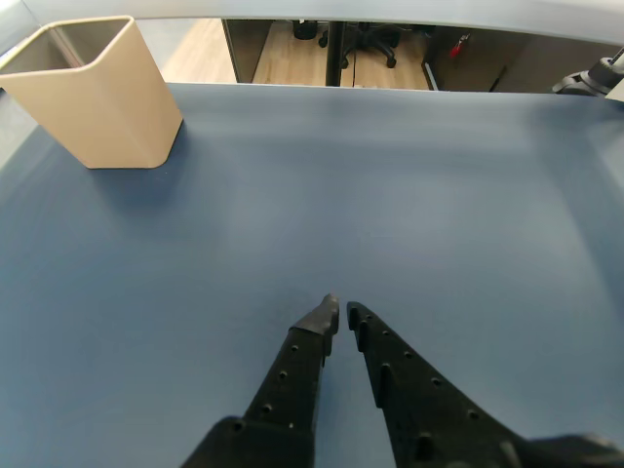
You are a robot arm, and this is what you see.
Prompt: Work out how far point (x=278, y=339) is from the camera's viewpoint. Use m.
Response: 0.178 m.

